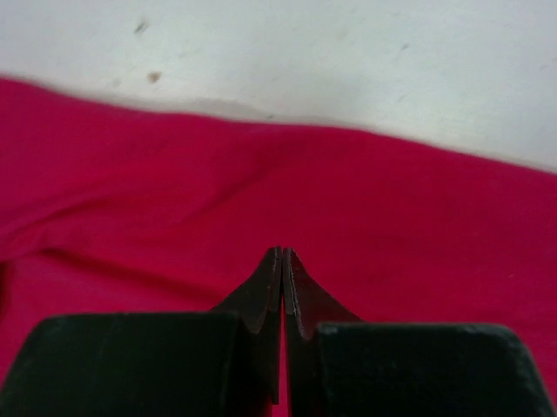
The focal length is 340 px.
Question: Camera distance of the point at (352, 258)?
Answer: 20.4 centimeters.

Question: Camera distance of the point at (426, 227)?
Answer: 19.4 centimeters.

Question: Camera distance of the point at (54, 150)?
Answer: 20.3 centimeters.

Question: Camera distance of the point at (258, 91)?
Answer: 18.9 centimeters.

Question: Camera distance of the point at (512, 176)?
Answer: 18.3 centimeters.

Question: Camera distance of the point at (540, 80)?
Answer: 17.0 centimeters.

